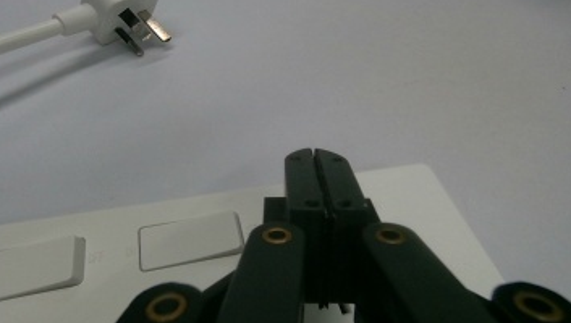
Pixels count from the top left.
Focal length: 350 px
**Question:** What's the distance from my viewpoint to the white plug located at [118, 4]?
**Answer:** 16.6 cm

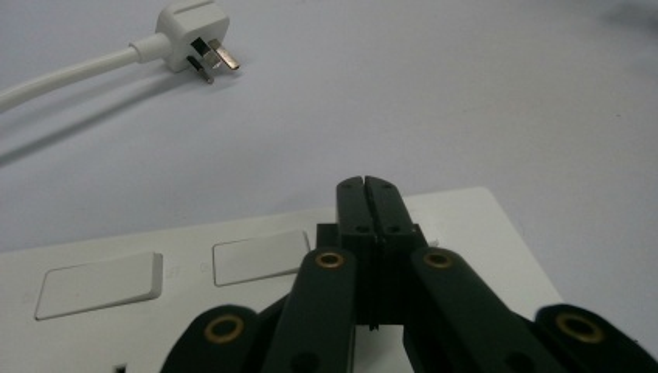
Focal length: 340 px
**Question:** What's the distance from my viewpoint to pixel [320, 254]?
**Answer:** 7.2 cm

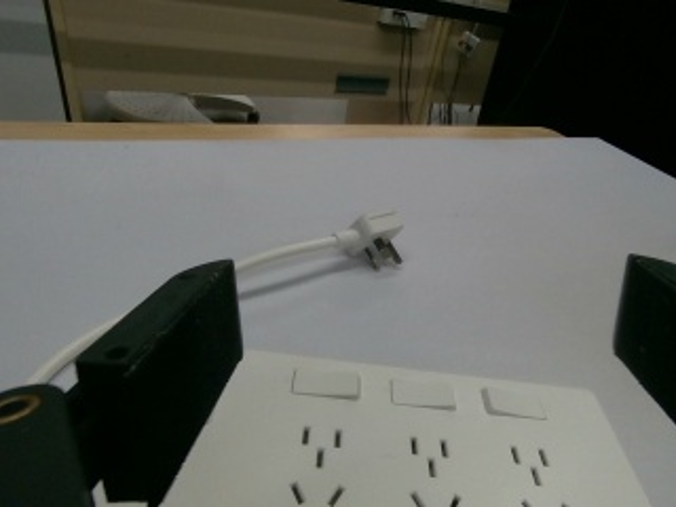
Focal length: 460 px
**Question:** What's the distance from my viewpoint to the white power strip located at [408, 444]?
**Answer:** 18.4 cm

